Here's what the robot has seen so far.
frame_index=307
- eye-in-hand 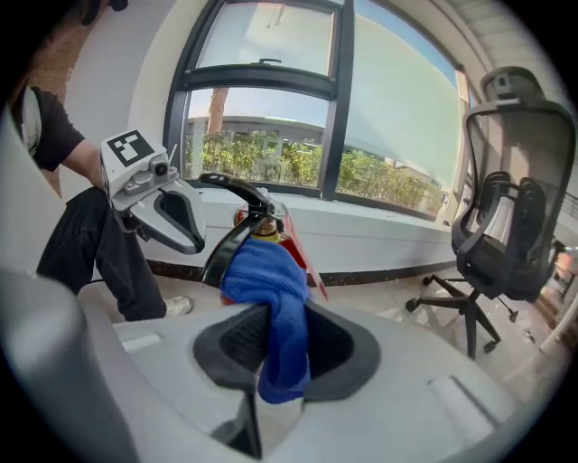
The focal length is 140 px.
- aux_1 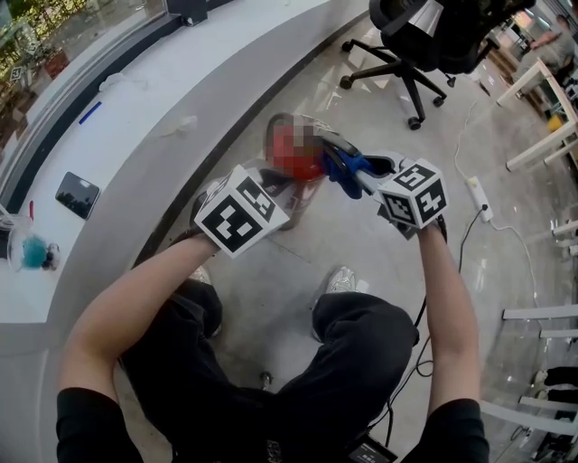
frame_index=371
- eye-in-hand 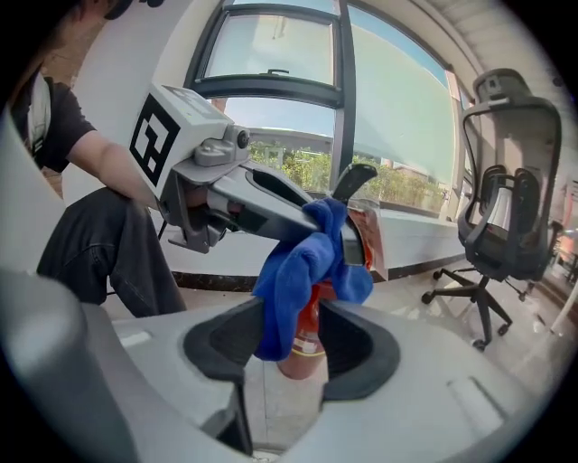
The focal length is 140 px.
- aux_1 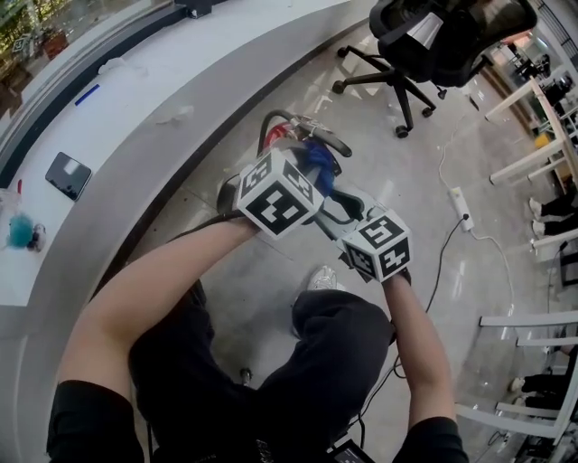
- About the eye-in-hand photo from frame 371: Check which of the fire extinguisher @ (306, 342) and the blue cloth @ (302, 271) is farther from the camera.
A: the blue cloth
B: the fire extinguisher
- B: the fire extinguisher
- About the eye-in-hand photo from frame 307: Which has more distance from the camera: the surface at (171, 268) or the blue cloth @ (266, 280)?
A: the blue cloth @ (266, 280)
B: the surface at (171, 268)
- B: the surface at (171, 268)
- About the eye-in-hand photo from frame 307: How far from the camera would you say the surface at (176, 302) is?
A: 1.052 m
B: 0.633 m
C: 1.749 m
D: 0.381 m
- D: 0.381 m
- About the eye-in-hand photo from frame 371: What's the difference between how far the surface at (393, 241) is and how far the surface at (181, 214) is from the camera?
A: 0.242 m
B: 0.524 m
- B: 0.524 m
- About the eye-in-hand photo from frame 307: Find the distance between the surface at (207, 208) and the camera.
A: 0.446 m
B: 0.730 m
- A: 0.446 m
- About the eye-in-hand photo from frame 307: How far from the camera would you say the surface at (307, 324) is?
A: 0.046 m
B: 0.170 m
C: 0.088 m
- C: 0.088 m
